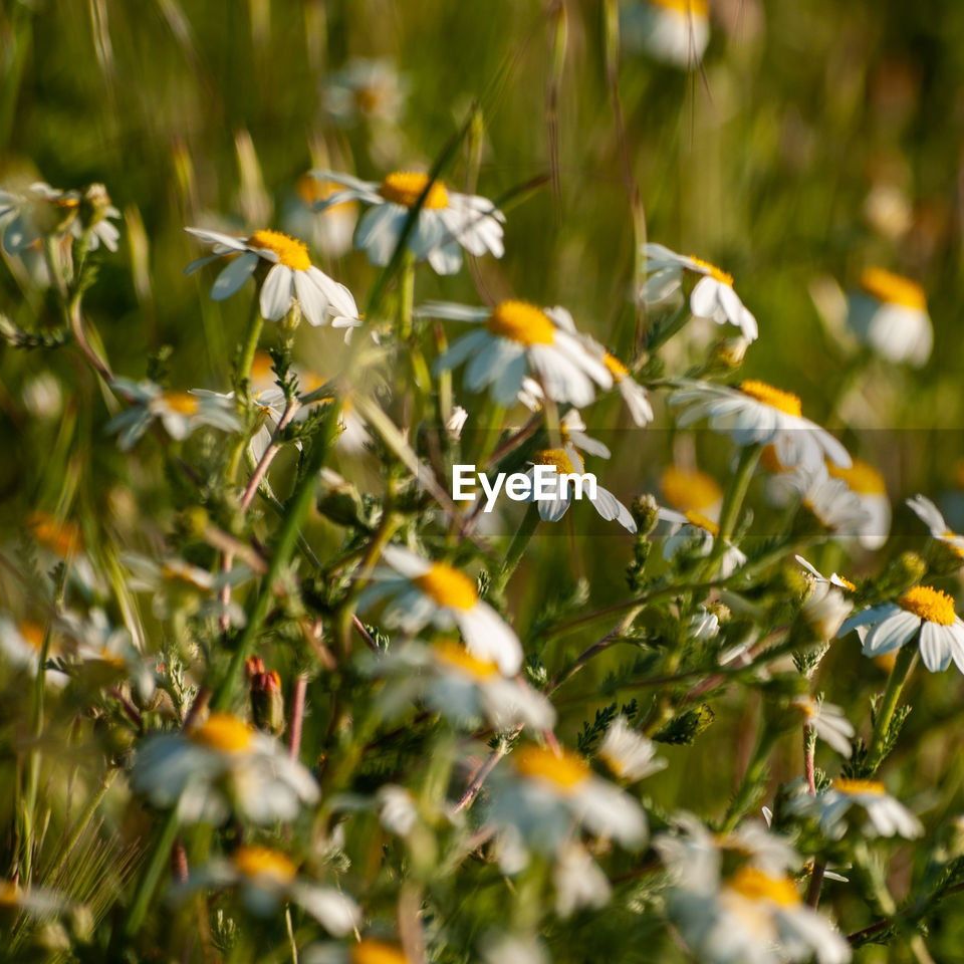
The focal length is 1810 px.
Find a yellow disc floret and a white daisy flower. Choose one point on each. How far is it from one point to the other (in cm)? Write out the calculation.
Yellow disc floret: at (551, 766), depth ≈ 24.9 cm
White daisy flower: at (457, 688), depth ≈ 24.4 cm
Difference across the image ≈ 1.7 cm
Depth difference = 24.9 - 24.4 = 0.5 cm
Straight-line distance = √(difference across the image² + depth difference²) = √(1.7² + 0.5²) = 1.8 cm
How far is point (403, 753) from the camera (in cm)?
29.5
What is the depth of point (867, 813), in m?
0.288
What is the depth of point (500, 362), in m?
0.282
